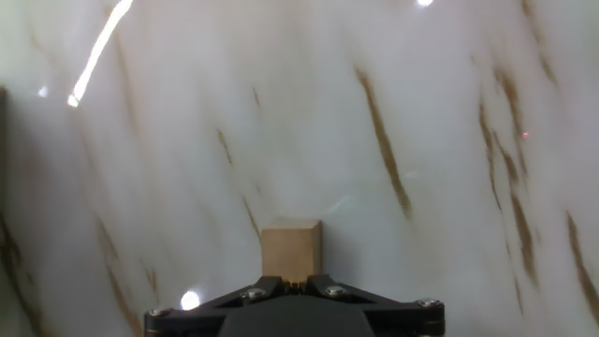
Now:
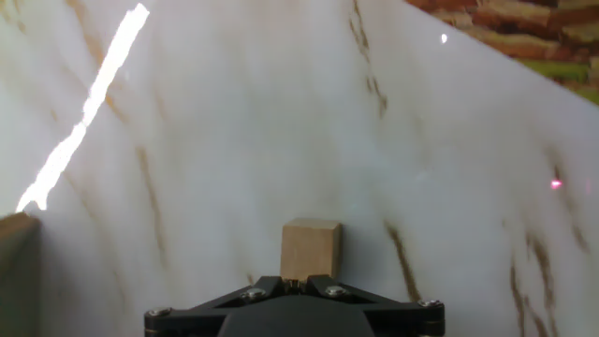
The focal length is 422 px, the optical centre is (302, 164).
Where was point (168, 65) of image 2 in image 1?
out of view
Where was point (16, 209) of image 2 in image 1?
out of view
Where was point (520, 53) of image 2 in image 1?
out of view
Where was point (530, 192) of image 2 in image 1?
[503, 45]
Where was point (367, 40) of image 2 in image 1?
out of view
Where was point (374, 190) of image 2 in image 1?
[349, 53]
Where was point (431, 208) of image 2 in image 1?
[405, 68]
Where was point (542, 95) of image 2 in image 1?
out of view
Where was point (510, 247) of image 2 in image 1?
[483, 102]
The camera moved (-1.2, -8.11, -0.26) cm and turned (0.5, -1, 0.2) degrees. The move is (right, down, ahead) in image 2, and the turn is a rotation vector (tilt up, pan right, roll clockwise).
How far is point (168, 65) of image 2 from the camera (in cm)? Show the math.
Same point in image 1: out of view, so can't triangulate
Depth by eye ≈ 28.9 cm
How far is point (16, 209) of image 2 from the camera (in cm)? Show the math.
Same point in image 1: out of view, so can't triangulate
Depth by eye ≈ 31.7 cm
